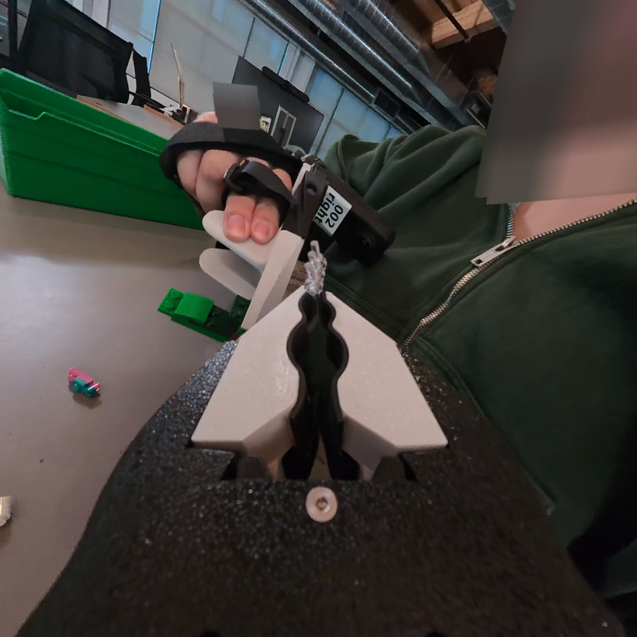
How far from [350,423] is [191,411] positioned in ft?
0.138

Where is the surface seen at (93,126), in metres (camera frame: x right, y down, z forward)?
(-0.384, -0.328, 0.456)

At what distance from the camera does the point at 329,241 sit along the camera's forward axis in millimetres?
275

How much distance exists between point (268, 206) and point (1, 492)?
19.5 cm

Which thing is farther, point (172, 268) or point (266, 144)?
point (172, 268)

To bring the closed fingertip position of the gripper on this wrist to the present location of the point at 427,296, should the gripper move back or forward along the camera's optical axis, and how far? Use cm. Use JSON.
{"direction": "forward", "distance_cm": 7.6}

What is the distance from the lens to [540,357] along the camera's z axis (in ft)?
0.518

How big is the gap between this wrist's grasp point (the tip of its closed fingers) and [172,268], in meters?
0.282

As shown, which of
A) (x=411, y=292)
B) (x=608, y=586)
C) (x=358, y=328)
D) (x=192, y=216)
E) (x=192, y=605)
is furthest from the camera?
(x=192, y=216)

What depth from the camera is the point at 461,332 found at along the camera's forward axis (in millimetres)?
187

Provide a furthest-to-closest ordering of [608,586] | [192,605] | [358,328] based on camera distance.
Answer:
[608,586] > [358,328] > [192,605]

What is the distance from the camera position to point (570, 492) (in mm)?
143

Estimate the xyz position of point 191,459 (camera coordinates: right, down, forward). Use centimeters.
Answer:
(-2.9, 3.2, 6.0)

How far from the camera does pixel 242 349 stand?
0.092 metres

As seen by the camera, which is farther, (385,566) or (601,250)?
(601,250)

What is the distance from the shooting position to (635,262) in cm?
14.4

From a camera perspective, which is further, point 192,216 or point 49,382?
point 192,216

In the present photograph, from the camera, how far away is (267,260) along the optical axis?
0.521 ft

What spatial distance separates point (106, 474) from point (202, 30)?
7.572 m

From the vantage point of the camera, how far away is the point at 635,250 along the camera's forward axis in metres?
0.146

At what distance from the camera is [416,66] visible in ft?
13.126

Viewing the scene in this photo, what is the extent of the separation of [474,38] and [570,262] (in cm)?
547.3

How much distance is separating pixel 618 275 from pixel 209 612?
0.223 meters

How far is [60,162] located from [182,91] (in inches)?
127.75

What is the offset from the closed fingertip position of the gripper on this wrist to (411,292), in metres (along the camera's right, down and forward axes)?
(0.082, -0.008, 0.085)

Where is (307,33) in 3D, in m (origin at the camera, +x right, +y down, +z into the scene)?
(-0.199, -4.956, 4.645)

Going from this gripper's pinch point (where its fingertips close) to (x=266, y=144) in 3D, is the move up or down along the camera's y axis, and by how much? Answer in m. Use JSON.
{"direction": "up", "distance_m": 0.105}
